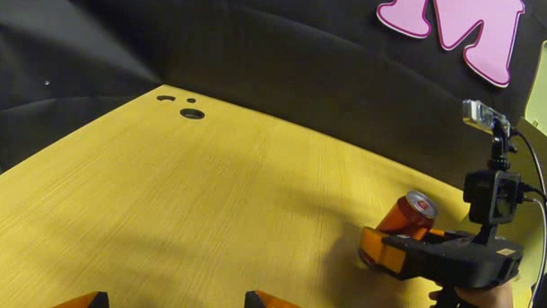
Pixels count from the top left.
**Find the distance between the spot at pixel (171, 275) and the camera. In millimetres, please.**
254 mm, roughly.

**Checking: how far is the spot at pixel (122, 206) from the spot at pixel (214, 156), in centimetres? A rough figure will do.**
That's roughly 20 cm.

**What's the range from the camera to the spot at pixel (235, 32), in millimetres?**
The depth is 554 mm.

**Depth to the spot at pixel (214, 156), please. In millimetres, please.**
481 mm, roughly.

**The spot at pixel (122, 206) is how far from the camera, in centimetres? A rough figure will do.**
31 cm or so.

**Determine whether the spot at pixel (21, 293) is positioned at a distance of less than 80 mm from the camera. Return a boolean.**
False

